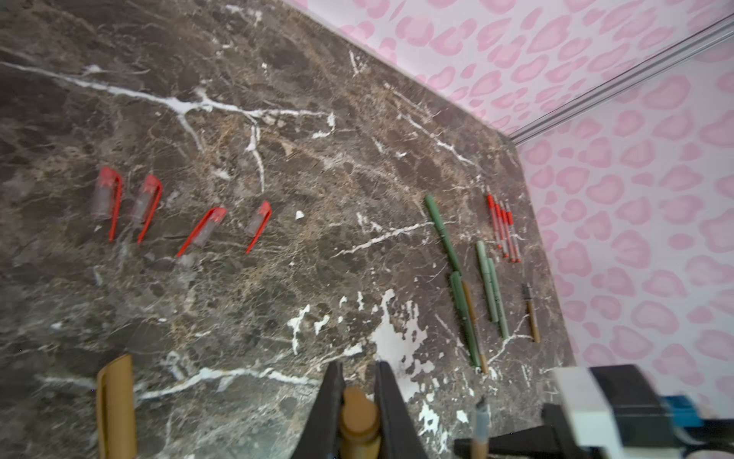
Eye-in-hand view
Query: How long would a straight line from the tan cap near (x=358, y=415) to pixel (x=93, y=312) be? A rough figure will do. Write numbers in words.
Result: Twenty centimetres
Query: farther from camera: pixel (x=73, y=323) or the tan cap near (x=358, y=415)?
Result: Pixel (x=73, y=323)
Query: What is the distance between pixel (x=289, y=324) and pixel (x=213, y=40), measured point to point? A rough figure will do. Write numbers in words.
Result: Twenty-nine centimetres
Query: Depth estimate for pixel (x=213, y=40), please. A rough figure will do. Write numbers in words.
Result: Twenty-eight centimetres
Query: Compared with pixel (x=287, y=231), is pixel (x=293, y=22) closer to the camera? (yes/no)
Result: No
